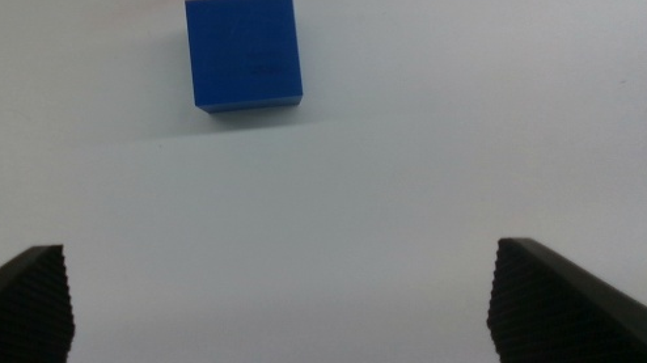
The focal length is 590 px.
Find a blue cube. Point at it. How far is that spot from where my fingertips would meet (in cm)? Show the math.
Where the fingertips would meet: at (288, 290), depth ≈ 11.9 cm
Blue cube: at (241, 26), depth ≈ 26.5 cm
Forward = object depth − fingertip depth = 26.5 − 11.9 = 14.6 cm
Right of the fingertips ≈ -1.2 cm
Down from the fingertips ≈ -7.8 cm
Straight-line distance = √(forward² + right² + down²) = √(14.6² + (-1.2)² + (-7.8)²) = 16.6 cm
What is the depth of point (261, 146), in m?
0.31
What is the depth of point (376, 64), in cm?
31.0
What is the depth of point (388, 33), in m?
0.31
